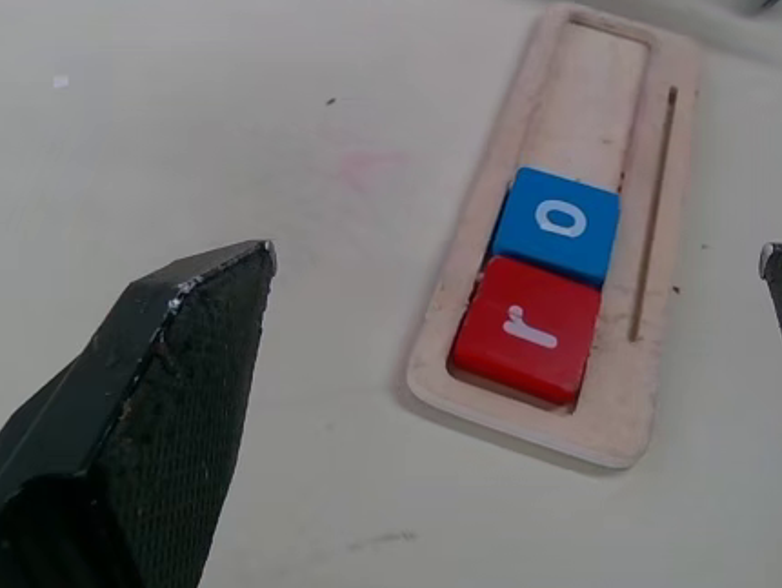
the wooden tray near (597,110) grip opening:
61 millimetres.
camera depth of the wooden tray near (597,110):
241 millimetres.
